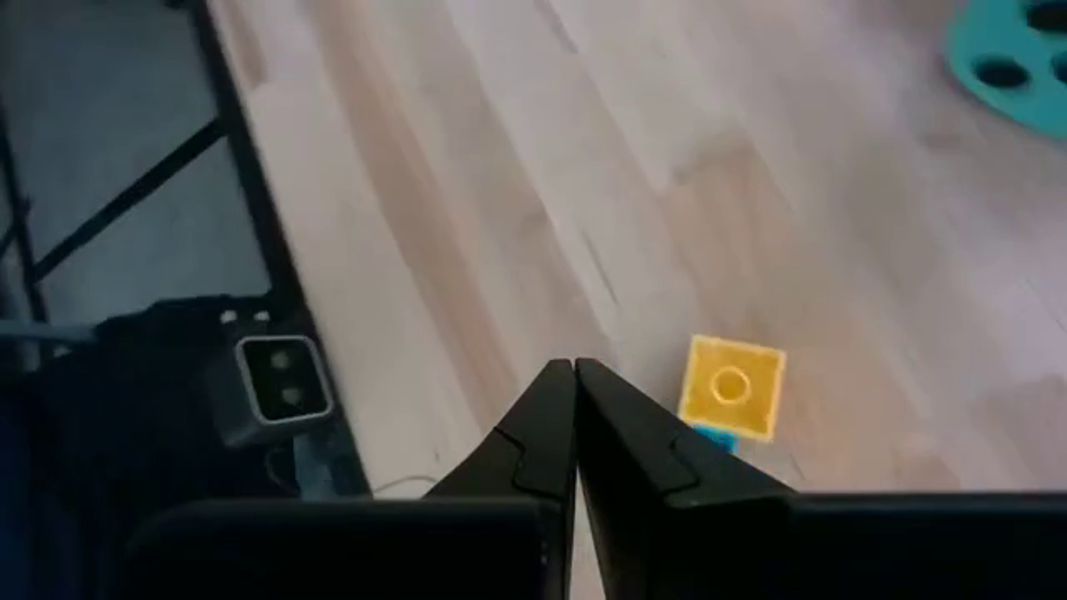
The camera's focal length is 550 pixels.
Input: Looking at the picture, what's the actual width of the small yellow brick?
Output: 32 millimeters.
